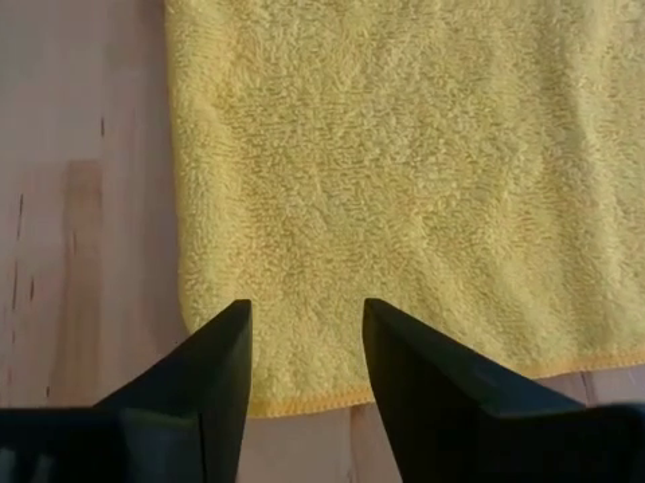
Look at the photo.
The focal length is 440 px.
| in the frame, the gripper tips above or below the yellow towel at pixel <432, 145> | below |
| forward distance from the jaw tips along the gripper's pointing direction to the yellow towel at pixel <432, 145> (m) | 0.073 |
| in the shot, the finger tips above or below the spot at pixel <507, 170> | below |
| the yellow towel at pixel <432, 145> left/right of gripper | right |
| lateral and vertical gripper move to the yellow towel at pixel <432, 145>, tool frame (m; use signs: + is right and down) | (0.053, -0.032) |
